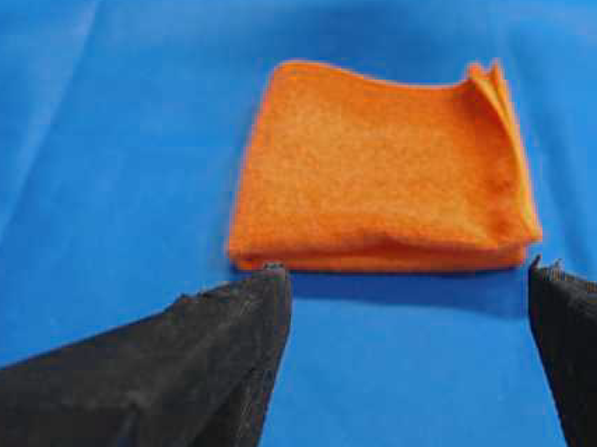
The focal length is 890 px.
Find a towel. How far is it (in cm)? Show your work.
Location: (372, 175)
Edge pixels: (243, 164), (527, 168)
Apparent size = √((527 − 243)² + (168 − 164)²) = 284 px
Physical size ≈ 14.5 cm
Distance = focal length × physical size ÷ apparent size = 890 × 14.5 ÷ 284 = 45.4 cm
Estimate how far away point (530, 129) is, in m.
0.508
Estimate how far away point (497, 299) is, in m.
0.413
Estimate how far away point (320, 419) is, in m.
0.365
